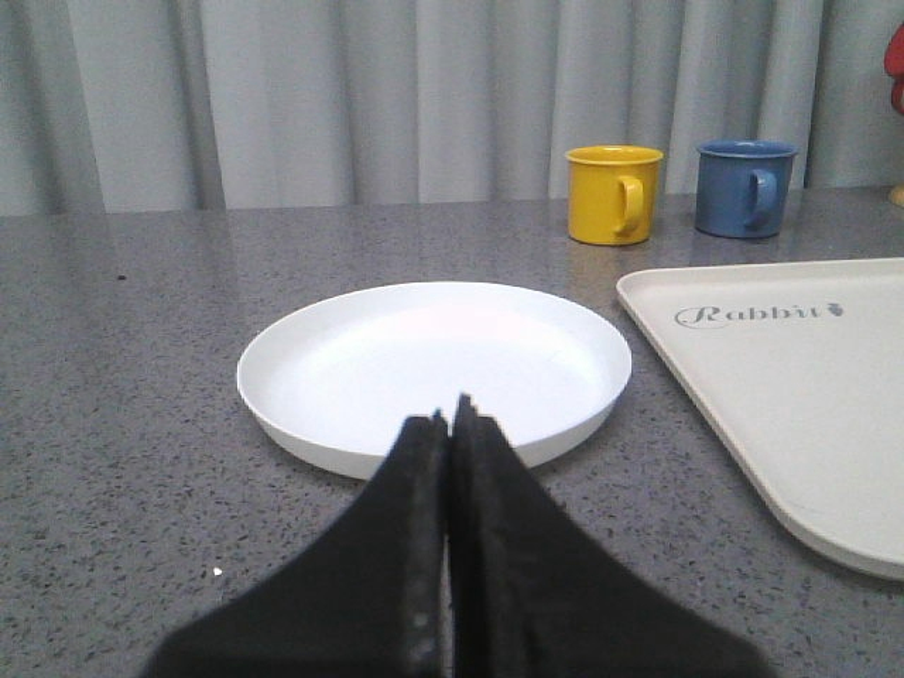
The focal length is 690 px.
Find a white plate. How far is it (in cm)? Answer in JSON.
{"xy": [424, 359], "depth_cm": 36.7}
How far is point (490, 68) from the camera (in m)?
0.673
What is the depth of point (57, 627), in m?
0.204
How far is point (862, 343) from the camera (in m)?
0.361
